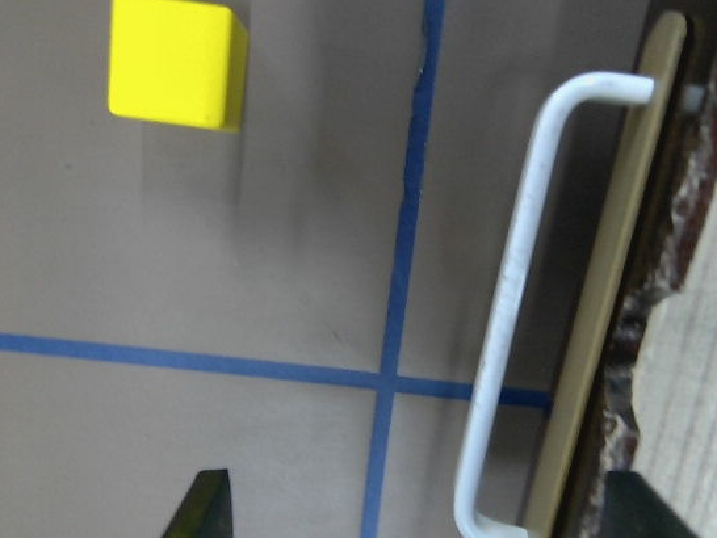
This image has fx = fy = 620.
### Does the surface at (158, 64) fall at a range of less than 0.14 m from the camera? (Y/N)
N

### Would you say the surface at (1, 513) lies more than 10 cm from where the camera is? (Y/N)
Y

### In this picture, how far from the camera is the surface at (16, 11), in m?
I'd estimate 0.297 m.

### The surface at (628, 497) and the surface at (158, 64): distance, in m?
About 0.229 m, straight-line.

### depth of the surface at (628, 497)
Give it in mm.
125 mm or so.

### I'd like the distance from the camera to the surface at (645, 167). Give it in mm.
177 mm.

